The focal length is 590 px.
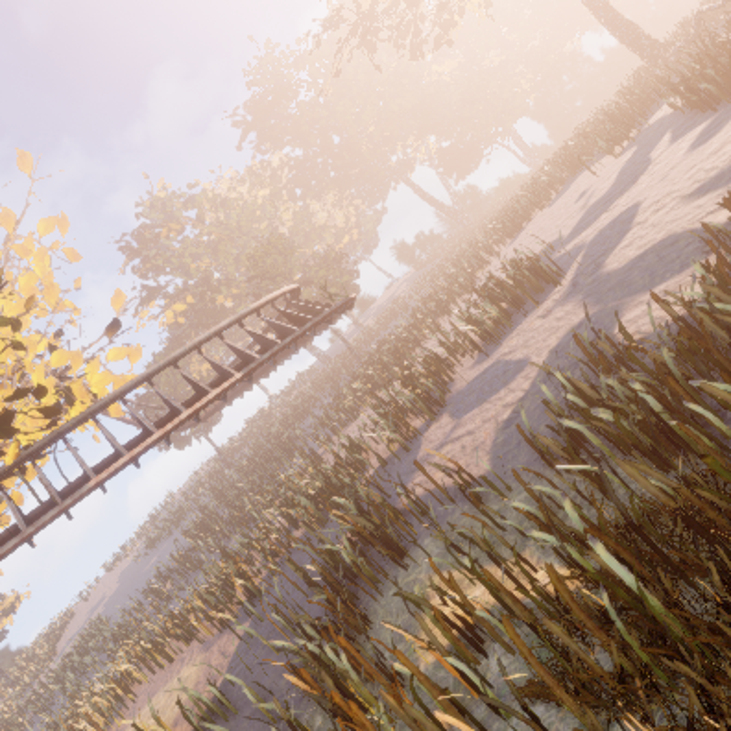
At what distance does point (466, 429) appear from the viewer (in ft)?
43.7

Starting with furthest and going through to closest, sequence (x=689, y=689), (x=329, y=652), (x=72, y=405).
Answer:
(x=72, y=405)
(x=329, y=652)
(x=689, y=689)

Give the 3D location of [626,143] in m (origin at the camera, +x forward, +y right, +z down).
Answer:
(22.92, 9.57, -8.45)

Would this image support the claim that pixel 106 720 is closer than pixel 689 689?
No

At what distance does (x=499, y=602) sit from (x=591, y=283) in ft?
28.6

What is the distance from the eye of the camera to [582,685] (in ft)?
17.5

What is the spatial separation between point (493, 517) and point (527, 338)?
19.8ft

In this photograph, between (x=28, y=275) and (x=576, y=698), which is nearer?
(x=576, y=698)

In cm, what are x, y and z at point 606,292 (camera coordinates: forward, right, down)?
(1309, 492, -162)

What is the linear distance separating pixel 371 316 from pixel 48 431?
59.4m

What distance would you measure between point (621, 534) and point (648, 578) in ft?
5.25

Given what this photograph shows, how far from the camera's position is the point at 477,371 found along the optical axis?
1623 centimetres

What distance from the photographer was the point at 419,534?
36.4 ft

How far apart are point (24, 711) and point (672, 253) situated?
48391mm

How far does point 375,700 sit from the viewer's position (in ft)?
26.3

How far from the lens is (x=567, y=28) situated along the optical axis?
262 ft

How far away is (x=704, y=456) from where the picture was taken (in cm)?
464

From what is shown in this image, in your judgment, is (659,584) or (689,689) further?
(659,584)

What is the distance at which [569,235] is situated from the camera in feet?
64.5

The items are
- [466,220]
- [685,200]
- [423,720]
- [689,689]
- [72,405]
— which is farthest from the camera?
[466,220]

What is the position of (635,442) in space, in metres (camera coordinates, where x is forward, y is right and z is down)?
(7.53, 3.08, 0.83)

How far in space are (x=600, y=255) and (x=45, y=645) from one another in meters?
55.0

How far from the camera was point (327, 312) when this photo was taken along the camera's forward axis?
18.4 meters
